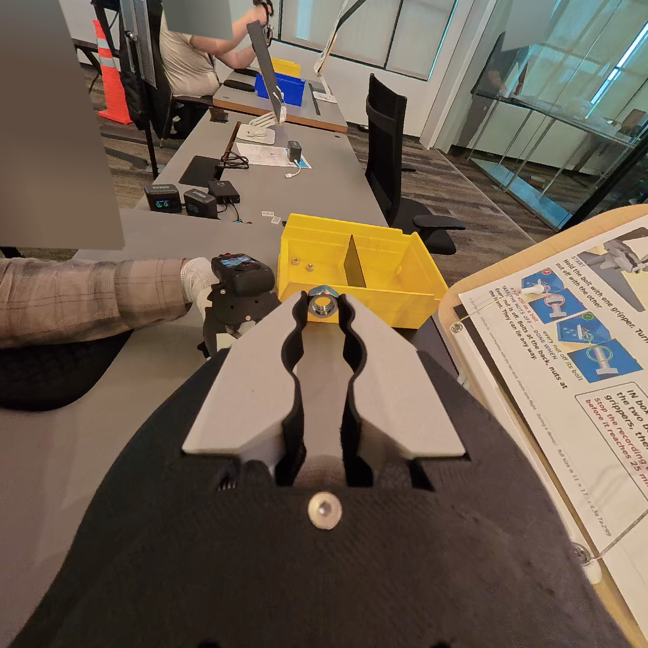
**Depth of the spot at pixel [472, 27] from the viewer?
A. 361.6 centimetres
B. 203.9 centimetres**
A

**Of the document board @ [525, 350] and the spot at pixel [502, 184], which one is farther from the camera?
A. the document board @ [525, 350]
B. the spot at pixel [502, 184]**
B

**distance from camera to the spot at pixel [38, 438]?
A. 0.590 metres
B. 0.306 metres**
B

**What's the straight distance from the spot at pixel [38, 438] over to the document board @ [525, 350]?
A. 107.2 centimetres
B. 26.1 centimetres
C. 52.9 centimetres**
C

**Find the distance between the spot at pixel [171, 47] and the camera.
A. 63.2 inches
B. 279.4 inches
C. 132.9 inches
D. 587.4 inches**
A

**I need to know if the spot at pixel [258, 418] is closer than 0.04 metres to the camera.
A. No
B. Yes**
A

